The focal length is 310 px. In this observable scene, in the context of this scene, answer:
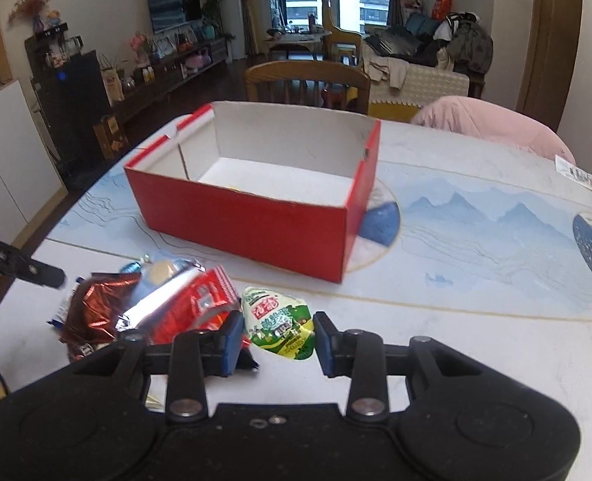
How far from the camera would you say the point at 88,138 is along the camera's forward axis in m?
1.927

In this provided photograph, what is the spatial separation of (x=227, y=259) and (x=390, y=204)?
243mm

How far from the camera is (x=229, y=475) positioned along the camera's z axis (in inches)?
1.52

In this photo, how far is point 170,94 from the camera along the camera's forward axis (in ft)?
10.016

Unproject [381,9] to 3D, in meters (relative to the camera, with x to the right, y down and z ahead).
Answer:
(1.379, -3.584, 3.700)

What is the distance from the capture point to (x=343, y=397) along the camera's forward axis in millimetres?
250

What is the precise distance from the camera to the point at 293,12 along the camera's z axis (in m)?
3.993

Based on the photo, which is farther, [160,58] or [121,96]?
[160,58]

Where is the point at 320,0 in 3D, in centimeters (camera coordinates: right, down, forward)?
(43.2, -367.4, 368.8)

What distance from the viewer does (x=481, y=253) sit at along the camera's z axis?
36.4 centimetres

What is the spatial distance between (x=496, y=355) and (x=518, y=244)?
0.642ft

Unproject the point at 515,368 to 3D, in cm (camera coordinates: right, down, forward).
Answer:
(23.7, 13.4, 24.9)

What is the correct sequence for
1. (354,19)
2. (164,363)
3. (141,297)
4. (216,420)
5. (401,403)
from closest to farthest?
(216,420) < (164,363) < (401,403) < (141,297) < (354,19)

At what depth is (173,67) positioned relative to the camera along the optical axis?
287.6 centimetres

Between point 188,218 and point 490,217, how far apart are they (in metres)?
0.436

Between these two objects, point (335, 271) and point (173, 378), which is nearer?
point (173, 378)

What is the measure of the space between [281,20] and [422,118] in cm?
457.5

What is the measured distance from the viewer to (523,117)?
0.637 metres

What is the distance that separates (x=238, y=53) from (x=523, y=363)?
510.2 cm

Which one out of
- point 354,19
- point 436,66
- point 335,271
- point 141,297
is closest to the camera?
point 141,297

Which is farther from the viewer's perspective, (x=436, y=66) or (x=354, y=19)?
(x=354, y=19)

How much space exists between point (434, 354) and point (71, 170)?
8.692 feet

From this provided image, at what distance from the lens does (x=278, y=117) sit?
1.491 ft
